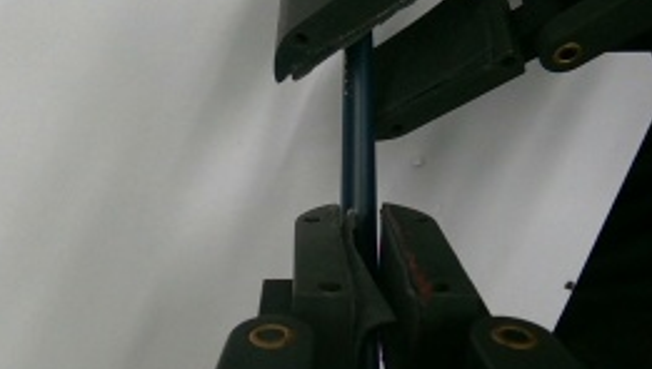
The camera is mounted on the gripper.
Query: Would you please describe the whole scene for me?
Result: A slender dark blue rod stands upright in the view, with black gripper fingers on either side of it at the bottom and another set of dark fingers near the top. The fingers have brass-coloured rings at their joints, and one of the lower ones has a reddish mark. Behind them is a plain whitish-grey surface, with a black area at the right.
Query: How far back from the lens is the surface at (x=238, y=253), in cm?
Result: about 15.2 cm
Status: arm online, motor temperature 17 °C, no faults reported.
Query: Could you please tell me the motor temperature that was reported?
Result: 17 °C
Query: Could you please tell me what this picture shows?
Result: It shows a thin dark blue rod between the black fingers of a gripper, with another pair of dark gripper fingers around it higher up, against a pale background.
